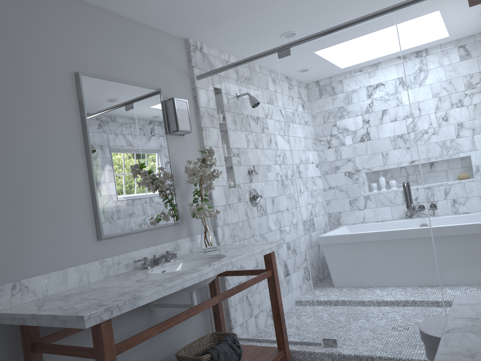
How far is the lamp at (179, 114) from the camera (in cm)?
309.0
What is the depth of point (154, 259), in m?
2.59
